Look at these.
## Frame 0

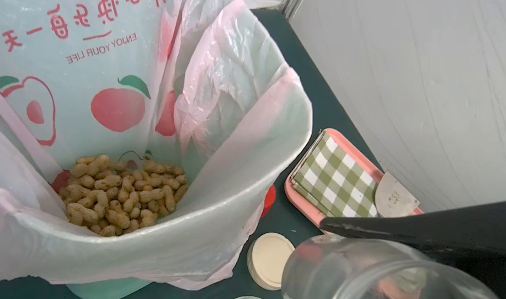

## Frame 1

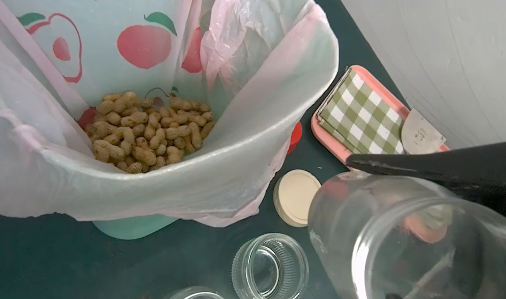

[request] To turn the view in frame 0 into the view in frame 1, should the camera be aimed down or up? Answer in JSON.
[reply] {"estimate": "down"}
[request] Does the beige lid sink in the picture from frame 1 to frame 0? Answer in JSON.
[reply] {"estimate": "yes"}
